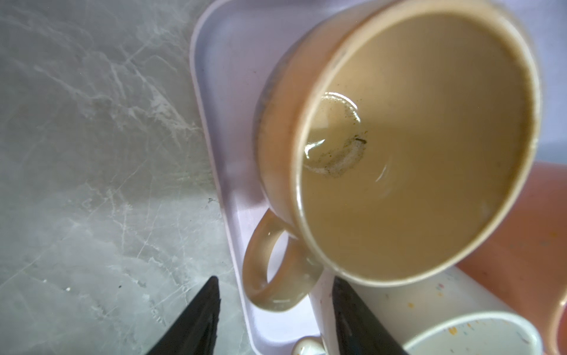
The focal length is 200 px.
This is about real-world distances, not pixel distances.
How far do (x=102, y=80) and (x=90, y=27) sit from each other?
0.027 metres

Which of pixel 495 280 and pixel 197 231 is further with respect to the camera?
pixel 197 231

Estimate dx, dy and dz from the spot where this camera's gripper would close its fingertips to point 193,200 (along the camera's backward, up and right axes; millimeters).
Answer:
(-53, 32, -62)

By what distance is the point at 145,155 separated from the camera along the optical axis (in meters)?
0.136

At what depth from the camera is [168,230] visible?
15.2 centimetres

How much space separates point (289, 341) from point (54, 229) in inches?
8.40

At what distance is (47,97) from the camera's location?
0.120 metres

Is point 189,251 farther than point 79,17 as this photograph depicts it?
Yes

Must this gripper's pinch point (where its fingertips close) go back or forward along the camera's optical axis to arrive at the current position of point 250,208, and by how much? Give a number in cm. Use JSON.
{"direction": "forward", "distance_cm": 5.7}

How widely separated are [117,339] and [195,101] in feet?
0.665

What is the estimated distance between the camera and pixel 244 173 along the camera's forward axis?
145 millimetres

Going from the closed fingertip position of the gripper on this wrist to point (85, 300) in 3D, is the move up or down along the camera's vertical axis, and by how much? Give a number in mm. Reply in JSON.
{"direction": "down", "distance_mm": 44}

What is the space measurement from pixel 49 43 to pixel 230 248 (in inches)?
6.38

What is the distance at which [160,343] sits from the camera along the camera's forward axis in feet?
0.198

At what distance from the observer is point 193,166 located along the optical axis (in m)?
0.142

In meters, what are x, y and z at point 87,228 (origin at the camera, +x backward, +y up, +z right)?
(-0.144, -0.037, -0.138)

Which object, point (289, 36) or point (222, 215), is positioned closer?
point (289, 36)

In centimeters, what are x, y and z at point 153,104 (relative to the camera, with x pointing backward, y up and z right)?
(-12.8, 4.3, -8.0)

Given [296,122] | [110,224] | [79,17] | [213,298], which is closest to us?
[296,122]

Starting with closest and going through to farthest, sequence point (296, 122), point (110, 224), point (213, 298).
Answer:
point (296, 122) < point (213, 298) < point (110, 224)

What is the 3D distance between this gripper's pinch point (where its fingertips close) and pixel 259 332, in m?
0.127

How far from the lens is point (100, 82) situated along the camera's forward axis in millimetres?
122

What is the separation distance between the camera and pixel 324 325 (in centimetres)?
11.5

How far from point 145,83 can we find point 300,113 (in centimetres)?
12.1

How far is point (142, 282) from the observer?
0.161 m

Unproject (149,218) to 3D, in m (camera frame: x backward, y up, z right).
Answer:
(-0.148, -0.030, -0.095)

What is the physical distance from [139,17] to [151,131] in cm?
6.2
